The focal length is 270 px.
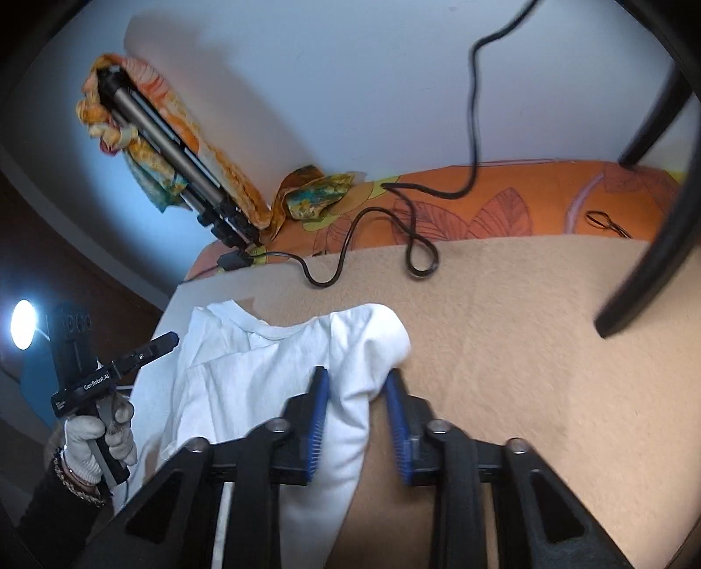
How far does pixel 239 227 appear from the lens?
279 mm

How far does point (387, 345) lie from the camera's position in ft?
0.419

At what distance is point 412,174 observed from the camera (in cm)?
21.6

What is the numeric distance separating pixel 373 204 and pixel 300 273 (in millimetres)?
87

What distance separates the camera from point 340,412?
0.119 metres

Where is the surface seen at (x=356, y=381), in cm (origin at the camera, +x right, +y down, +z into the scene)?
(0.2, 3.6, 12.1)

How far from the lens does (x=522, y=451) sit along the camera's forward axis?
0.061 meters

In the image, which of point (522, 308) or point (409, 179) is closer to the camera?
point (522, 308)

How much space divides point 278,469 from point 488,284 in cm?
13.2

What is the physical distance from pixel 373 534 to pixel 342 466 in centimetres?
4.4

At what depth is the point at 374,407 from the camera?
13.3 centimetres

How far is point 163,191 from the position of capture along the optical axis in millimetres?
232

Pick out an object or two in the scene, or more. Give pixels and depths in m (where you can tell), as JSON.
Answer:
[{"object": "shirt", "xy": [263, 372], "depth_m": 0.162}, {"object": "orange sheet", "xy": [504, 210], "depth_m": 0.151}, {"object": "dark chair leg", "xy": [665, 254]}]

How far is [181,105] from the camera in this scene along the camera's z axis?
177 mm

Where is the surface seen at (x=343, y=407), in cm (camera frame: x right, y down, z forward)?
(-0.5, 4.8, 11.7)

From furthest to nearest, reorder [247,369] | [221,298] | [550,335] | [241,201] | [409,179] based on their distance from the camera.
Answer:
[221,298]
[241,201]
[409,179]
[247,369]
[550,335]

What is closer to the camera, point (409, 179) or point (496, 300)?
point (496, 300)

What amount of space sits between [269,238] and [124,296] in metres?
1.487
